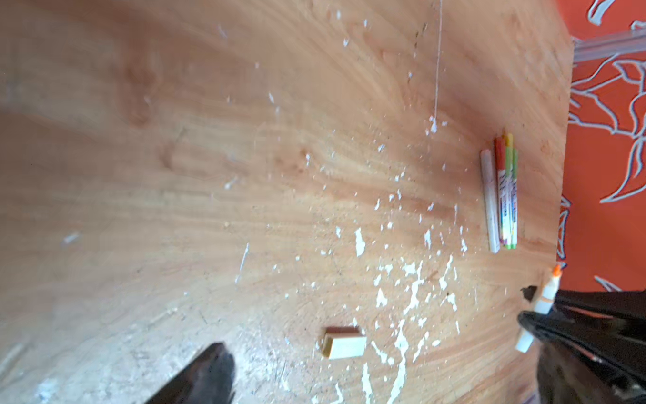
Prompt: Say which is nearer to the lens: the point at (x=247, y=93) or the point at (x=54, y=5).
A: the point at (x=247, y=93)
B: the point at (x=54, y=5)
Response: B

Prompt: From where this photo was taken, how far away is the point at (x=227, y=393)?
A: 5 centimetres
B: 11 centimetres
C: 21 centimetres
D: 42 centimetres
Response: B

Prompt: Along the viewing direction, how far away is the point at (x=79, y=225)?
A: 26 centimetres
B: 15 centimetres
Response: B

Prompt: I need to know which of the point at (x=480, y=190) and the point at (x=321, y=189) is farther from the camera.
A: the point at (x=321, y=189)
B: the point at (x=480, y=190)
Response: B

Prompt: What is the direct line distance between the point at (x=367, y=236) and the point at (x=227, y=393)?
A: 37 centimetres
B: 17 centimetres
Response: B

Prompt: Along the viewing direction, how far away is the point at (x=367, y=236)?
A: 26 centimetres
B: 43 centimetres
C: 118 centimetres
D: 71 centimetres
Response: A

